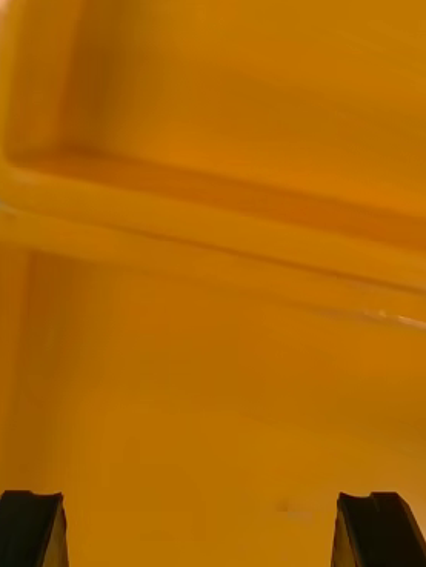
Prompt: Distance from the spot at pixel (14,261) to the spot at pixel (392,243) (millimetres)? No need to be exact. Return JSON.
Response: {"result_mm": 170}

Prompt: the spot at pixel (417,397) further from lens than the spot at pixel (22,191)
Return JSON.
Response: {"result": true}

Prompt: please estimate depth for the spot at pixel (269,335)
Use millimetres. No need to be exact. Return JSON.
Response: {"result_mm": 312}

Prompt: What is the distance between the camera and the spot at pixel (392,243) (millimetres)? No need to be exact. Return JSON.
Response: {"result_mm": 244}

Prompt: Order the spot at pixel (108,517) and the spot at pixel (14,261) by distance to the camera: which is closest? Return JSON.
Response: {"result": "spot at pixel (14,261)"}

Prompt: Is distance camera to the spot at pixel (219,486) smaller than 590 mm? Return JSON.
Response: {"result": true}

Prompt: Using depth, how far is the spot at pixel (108,517) from the spot at pixel (269,335) (millimetres)? No need to be exact. Return JSON.
Response: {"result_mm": 136}

Prompt: Please determine how far apart the spot at pixel (22,191) and the spot at pixel (417,397) are. Use millimetres. No need to be exact. Return JSON.
Response: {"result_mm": 221}

